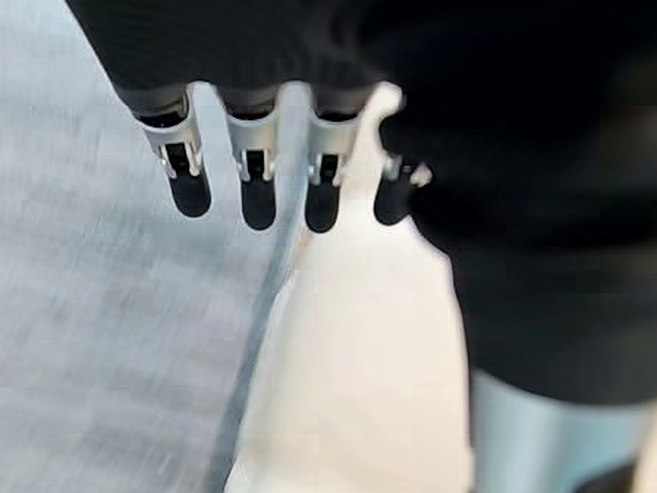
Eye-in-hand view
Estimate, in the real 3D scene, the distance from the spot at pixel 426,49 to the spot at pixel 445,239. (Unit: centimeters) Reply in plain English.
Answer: The vector from the spot at pixel 426,49 to the spot at pixel 445,239 has a length of 2.5 cm.
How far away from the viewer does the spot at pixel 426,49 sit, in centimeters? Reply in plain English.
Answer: The spot at pixel 426,49 lies at roughly 5.6 cm from the camera.
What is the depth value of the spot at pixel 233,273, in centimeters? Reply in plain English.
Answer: The distance between the lens and the spot at pixel 233,273 is 64.8 cm.
